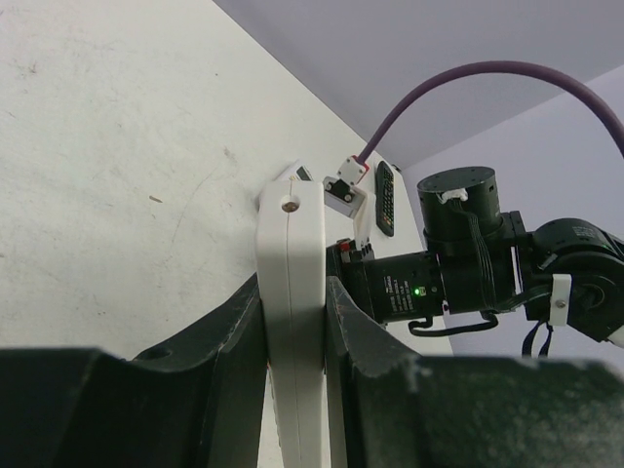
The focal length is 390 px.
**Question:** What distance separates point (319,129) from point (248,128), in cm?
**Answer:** approx. 21.6 cm

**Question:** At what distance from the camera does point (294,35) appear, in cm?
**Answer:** approx. 64.5 cm

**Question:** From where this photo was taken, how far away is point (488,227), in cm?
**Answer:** approx. 27.9 cm

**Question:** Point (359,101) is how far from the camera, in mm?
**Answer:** approx. 805 mm

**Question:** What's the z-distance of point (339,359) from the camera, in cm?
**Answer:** approx. 7.2 cm

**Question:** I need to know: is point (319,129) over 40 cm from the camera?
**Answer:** yep

